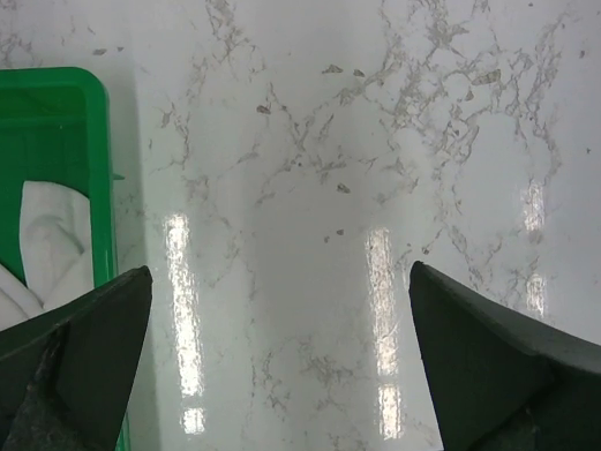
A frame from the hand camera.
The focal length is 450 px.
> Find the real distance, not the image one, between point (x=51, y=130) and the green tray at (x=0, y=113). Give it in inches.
Close to 1.3 in.
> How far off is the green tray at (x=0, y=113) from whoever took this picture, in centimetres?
I'd estimate 29.6 cm.
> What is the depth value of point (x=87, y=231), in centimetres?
It's about 31.3 cm away.
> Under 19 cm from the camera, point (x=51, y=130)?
nope
